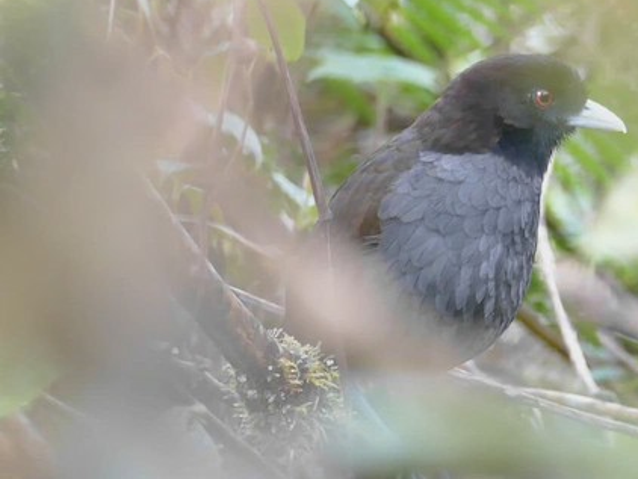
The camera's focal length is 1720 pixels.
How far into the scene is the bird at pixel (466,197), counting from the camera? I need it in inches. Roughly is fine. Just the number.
40
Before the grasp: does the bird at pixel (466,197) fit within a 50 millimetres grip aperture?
No.
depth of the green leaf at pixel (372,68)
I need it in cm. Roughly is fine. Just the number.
100
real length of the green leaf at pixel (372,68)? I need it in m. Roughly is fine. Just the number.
0.08
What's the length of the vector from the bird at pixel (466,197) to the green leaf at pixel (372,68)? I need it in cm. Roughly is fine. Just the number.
9
